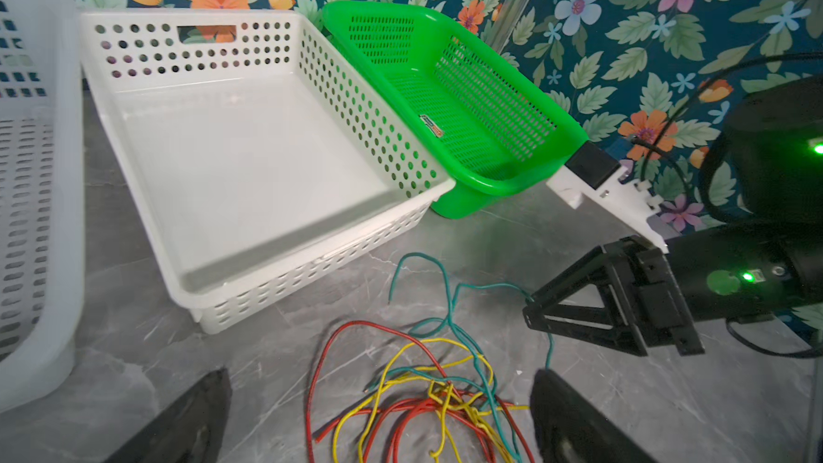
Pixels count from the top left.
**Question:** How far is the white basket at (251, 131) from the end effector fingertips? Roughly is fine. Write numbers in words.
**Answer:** Thirty-seven centimetres.

